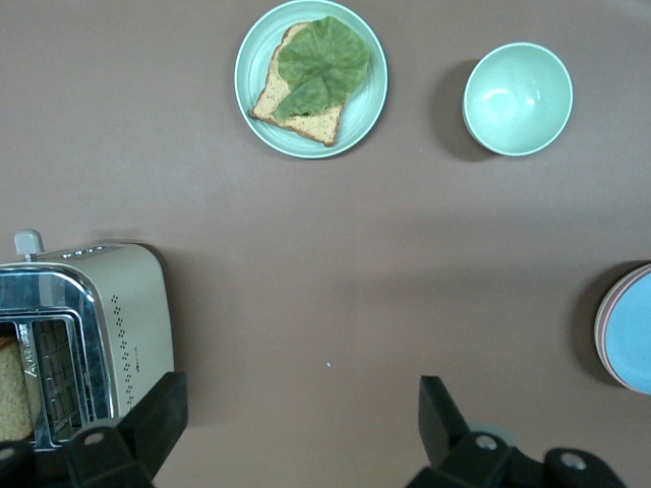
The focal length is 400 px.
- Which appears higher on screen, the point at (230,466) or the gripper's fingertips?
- In the image, the gripper's fingertips appear higher than the point at (230,466).
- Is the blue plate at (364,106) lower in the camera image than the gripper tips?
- No.
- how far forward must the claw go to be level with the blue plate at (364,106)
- Around 38.1 centimetres to go.
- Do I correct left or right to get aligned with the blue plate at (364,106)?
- Going by the photo, right.
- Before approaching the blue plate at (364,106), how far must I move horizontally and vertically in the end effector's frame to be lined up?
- You'd move 5.8 centimetres to the right and 21.9 centimetres up.
